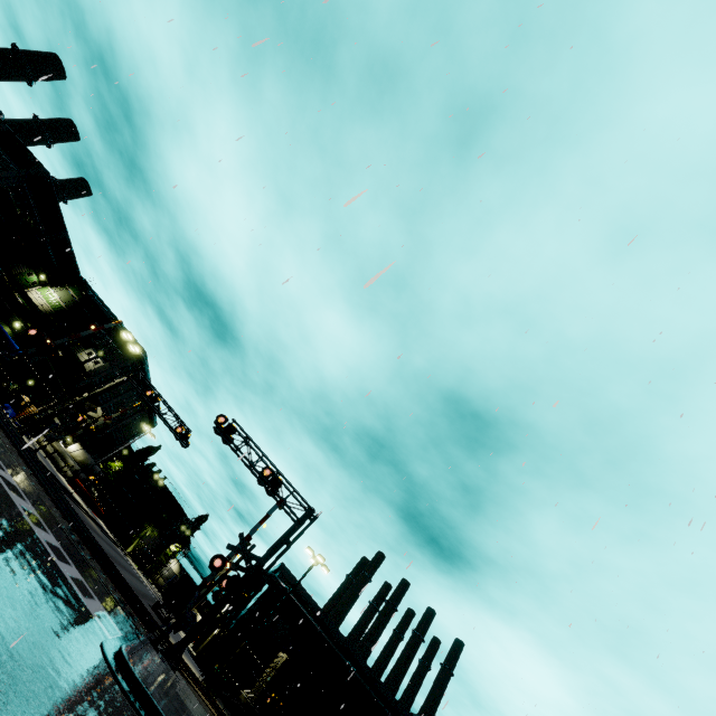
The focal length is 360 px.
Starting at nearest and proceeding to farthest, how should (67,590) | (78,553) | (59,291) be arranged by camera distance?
(67,590)
(78,553)
(59,291)

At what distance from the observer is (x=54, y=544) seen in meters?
12.1

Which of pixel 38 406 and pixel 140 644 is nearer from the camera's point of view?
pixel 140 644

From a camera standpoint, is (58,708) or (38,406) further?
(38,406)

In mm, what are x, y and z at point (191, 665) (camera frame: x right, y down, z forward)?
(-12240, 22625, 26375)

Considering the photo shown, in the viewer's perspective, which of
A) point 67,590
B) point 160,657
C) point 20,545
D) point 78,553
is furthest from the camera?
point 78,553

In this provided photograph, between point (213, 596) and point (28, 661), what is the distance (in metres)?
24.9

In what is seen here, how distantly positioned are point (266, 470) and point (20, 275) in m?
49.2

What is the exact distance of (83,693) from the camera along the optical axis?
19.3 feet

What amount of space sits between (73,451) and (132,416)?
9.71 m

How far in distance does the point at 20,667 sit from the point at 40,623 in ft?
6.92

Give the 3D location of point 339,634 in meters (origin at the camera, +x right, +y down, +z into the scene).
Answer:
(-1.91, 28.69, 37.09)

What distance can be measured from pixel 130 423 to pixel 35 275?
85.7ft

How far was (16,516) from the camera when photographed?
9914mm

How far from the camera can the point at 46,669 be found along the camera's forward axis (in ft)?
17.2

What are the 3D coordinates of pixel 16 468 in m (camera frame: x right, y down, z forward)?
(-15.30, 4.93, 16.03)

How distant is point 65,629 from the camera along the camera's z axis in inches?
284

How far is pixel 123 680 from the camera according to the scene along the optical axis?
815 centimetres

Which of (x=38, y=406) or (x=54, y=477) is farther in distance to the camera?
(x=38, y=406)

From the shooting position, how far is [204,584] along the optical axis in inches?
632

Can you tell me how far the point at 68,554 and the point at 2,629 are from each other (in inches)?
432

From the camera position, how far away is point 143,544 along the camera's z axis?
73.9m

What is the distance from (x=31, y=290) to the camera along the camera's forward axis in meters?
48.5
